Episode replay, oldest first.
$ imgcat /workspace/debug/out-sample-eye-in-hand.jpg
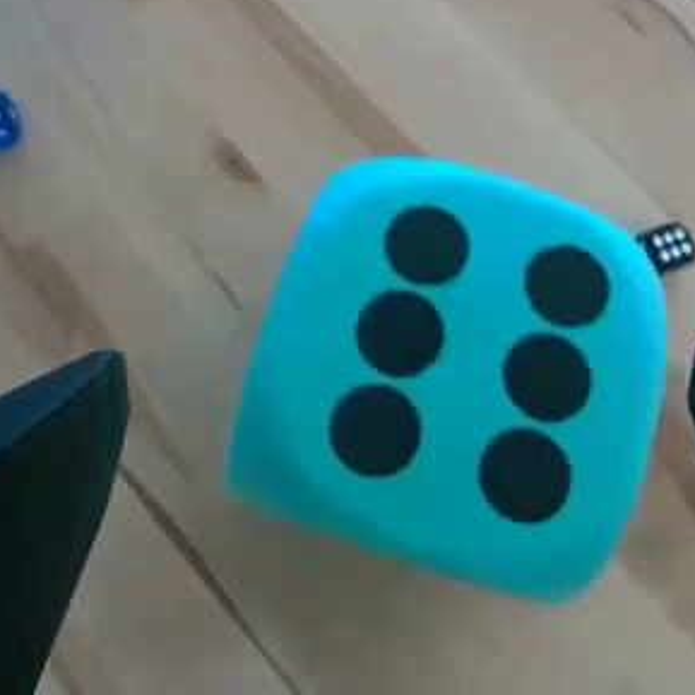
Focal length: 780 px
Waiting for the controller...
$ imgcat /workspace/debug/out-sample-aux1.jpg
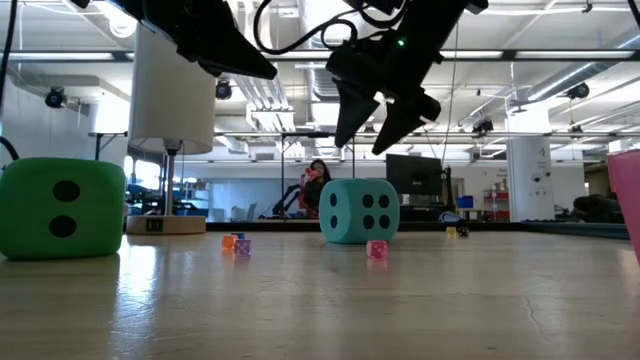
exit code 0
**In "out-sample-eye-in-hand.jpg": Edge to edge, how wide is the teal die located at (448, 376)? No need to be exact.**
3 inches

